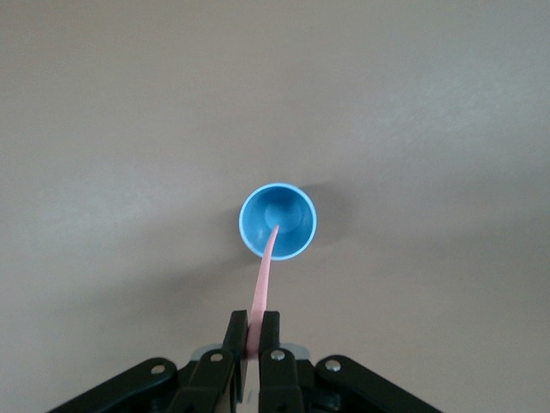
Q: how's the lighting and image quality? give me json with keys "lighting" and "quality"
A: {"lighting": "dim and soft, with faint shadows", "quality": "a bit soft and grainy, but the main objects are clear"}
Q: Is the spot at pixel <290, 241> more distant from the camera than 7 inches? (yes/no)
A: Yes
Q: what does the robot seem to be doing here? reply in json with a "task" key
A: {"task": "holding a pink pointed object with its tip over the blue cup, maybe to put it in or stir"}
Q: please estimate depth for the cup at <277, 220>
I need it in inches.
A: 16.8 inches
Q: Please report the distance between the lens and the spot at pixel <58, 78>. I need it in inches.
A: 18.3 inches
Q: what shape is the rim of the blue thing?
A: round, like a circle
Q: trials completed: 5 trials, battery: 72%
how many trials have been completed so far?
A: 5 trials
